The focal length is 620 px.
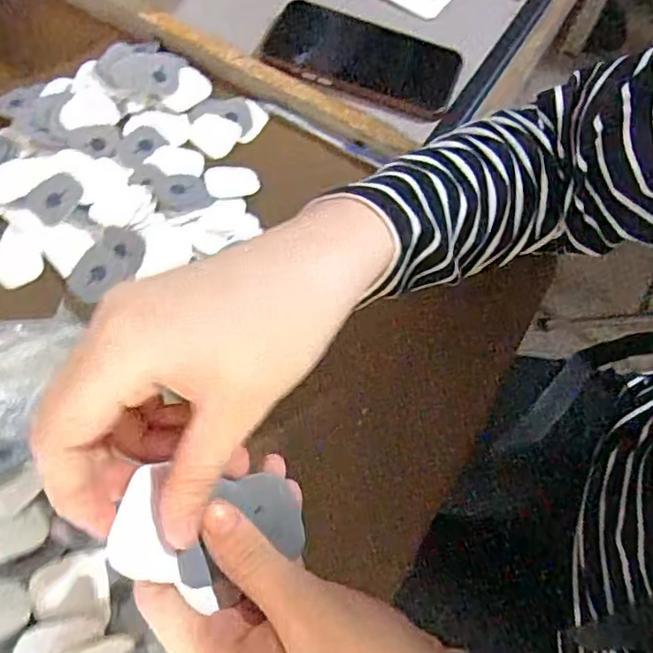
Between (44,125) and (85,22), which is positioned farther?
(85,22)

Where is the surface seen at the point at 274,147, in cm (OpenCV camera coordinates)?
(-4.1, -14.4, 49.2)

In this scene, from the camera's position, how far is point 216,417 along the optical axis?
22.4 centimetres

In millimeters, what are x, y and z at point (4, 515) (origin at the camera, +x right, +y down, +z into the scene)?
(-159, 93, 323)

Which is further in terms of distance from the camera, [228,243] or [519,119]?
[228,243]

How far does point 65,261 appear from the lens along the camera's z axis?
44.1 cm

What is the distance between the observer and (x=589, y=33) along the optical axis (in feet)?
4.69

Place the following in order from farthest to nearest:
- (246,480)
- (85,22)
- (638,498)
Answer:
(85,22), (638,498), (246,480)

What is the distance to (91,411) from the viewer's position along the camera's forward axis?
206 mm

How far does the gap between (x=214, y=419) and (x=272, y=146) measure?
322mm

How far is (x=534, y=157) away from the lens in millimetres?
353

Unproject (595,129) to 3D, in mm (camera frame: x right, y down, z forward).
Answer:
(147, -108, 328)

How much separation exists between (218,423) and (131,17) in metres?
0.45

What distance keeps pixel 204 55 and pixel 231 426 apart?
0.40 meters

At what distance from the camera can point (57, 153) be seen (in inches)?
18.77

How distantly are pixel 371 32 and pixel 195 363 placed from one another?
41.7 cm

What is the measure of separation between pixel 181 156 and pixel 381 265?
11.49 inches

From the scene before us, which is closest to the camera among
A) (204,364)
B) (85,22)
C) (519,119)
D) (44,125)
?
(204,364)

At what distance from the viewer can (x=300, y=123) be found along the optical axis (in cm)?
49.5

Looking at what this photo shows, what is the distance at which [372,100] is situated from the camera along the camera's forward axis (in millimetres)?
495

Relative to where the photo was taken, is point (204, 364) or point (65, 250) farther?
point (65, 250)

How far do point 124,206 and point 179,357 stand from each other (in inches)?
10.72

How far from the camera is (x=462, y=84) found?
1.686ft
